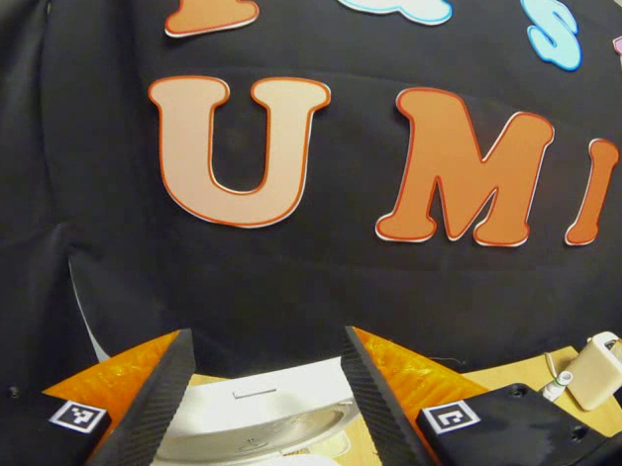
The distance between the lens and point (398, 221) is 566 millimetres.
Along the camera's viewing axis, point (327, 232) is 581 millimetres out.
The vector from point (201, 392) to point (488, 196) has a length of 586 millimetres.
